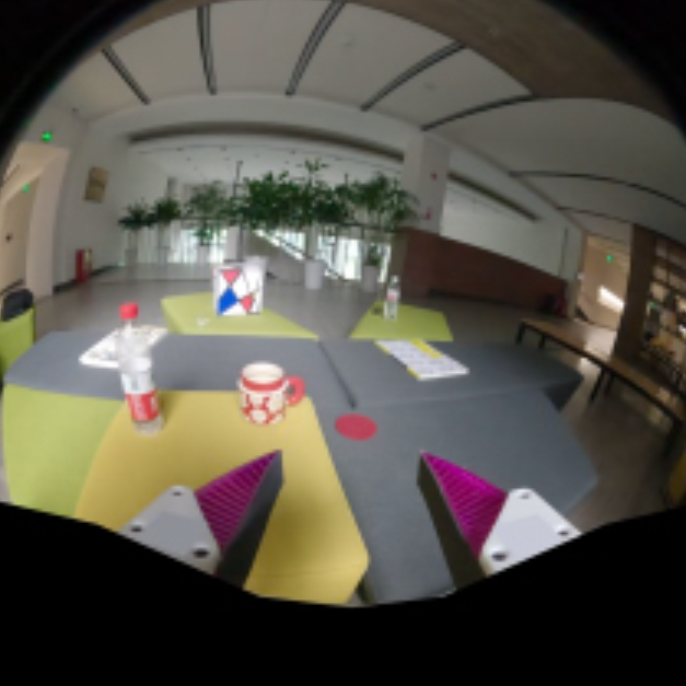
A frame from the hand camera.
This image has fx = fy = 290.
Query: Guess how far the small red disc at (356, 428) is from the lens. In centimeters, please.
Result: 60 cm, roughly.
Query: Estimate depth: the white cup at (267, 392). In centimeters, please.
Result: The depth is 48 cm.
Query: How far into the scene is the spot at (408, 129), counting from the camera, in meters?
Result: It's roughly 3.85 m from the lens.
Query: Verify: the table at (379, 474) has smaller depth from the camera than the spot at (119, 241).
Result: yes
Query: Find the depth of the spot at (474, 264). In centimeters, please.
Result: 542 cm from the camera.
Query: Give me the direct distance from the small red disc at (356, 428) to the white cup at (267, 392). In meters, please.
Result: ~0.22 m
